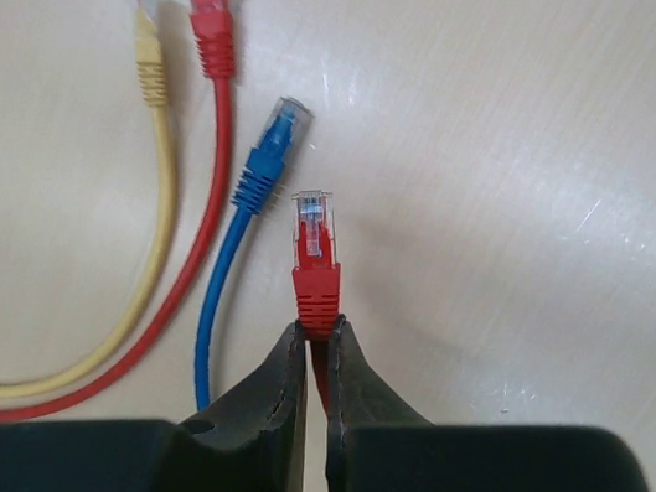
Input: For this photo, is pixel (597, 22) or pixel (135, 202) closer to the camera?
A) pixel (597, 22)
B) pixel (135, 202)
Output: A)
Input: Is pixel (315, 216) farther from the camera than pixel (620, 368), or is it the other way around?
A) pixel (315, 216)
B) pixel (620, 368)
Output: B)
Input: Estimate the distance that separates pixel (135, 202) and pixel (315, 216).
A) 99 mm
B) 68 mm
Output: A)
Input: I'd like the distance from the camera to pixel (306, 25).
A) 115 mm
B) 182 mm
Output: B)
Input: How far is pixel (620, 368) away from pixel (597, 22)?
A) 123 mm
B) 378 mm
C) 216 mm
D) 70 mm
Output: A)
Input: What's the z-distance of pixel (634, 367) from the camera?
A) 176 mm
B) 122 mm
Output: A)
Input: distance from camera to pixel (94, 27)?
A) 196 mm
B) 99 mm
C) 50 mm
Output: A)
